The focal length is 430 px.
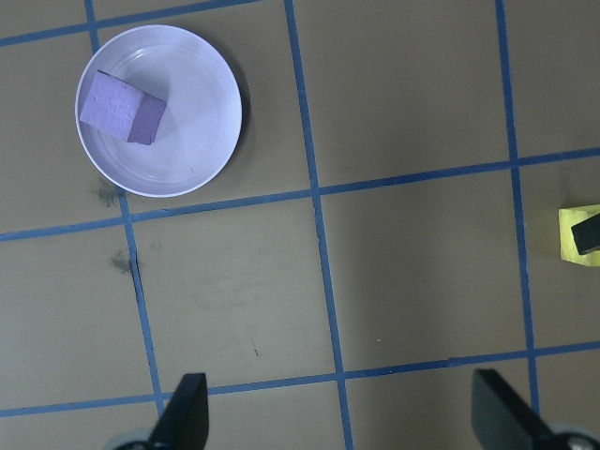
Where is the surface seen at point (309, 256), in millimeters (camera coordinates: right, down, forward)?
(6, 43, 543)

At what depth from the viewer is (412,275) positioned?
54.0 cm

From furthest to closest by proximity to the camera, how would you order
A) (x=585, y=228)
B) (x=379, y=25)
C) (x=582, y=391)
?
(x=582, y=391), (x=379, y=25), (x=585, y=228)

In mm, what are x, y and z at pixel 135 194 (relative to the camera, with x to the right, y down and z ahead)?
(-214, -35, 545)

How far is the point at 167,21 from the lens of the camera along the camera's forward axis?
0.522m

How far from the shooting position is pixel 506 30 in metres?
0.506

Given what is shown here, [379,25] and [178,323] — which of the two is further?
[178,323]

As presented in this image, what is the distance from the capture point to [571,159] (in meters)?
0.517

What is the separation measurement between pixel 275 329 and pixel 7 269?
1.173ft

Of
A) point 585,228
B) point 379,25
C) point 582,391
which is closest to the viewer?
point 585,228

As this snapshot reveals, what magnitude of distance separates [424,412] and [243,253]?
12.16 inches

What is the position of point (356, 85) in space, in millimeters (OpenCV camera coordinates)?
(62, -164, 520)

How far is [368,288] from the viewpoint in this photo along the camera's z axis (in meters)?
0.544

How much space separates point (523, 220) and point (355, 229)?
8.01 inches

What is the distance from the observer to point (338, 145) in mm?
528

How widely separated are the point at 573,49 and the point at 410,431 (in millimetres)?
509

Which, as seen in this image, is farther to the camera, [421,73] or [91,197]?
[91,197]

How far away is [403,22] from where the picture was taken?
1.673 ft

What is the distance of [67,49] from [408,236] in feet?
1.570

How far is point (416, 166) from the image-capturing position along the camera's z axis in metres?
0.526

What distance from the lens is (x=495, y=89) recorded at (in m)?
0.513

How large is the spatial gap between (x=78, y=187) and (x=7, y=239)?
119 mm
